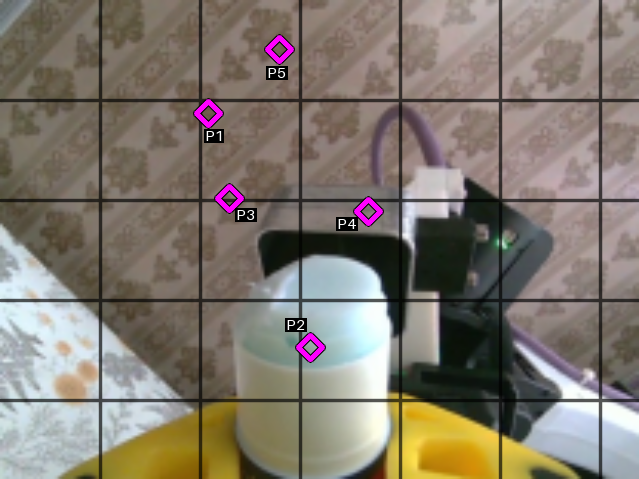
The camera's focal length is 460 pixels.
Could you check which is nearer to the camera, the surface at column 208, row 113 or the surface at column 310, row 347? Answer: The surface at column 310, row 347.
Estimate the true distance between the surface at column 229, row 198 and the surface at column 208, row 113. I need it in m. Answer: 0.120m.
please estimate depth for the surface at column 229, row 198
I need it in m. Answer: 0.651m.
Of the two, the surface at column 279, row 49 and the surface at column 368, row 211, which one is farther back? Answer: The surface at column 279, row 49.
